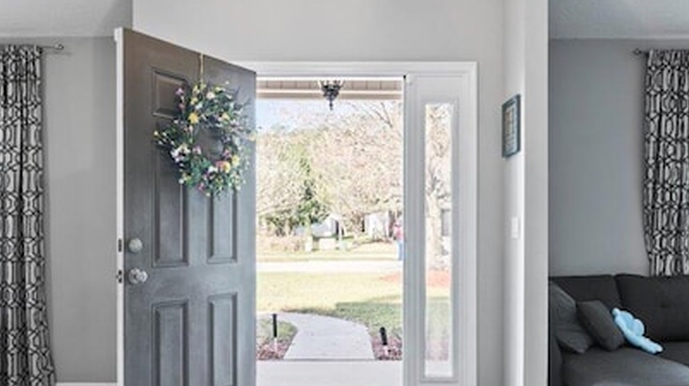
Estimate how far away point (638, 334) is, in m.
4.297
